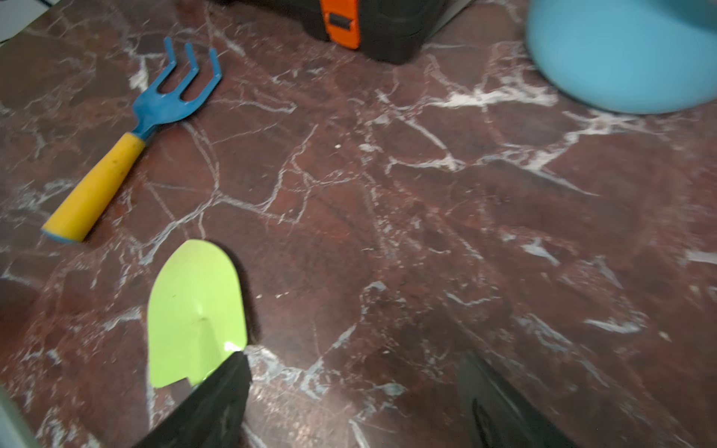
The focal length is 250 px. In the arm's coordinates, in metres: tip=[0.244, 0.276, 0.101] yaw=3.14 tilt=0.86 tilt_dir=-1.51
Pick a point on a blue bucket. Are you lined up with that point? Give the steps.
Blue bucket: pixel (628, 55)
Spot straight below the gripper: (362, 349)
Gap right in the image ≈ 0.185 m
Gap up in the image ≈ 0.175 m
Image right, in the arm's axes = (cos(yaw), sin(yaw)) = (cos(3.14), sin(3.14)) = (-1.000, 0.002)
Image up, in the arm's axes = (-sin(yaw), cos(yaw)) = (-0.002, -1.000)
Move = gap right × image right + gap up × image up = 0.185 × (-1.000, 0.002) + 0.175 × (-0.002, -1.000) = (-0.185, -0.175) m
Goal = tip + move = (0.244, 0.276) + (-0.185, -0.175) = (0.059, 0.101) m
Distance to move = √((-0.185)² + (-0.175)²) = 0.255 m
Lined up (within 0.02 m)? 0.255 ≥ 0.02, so no
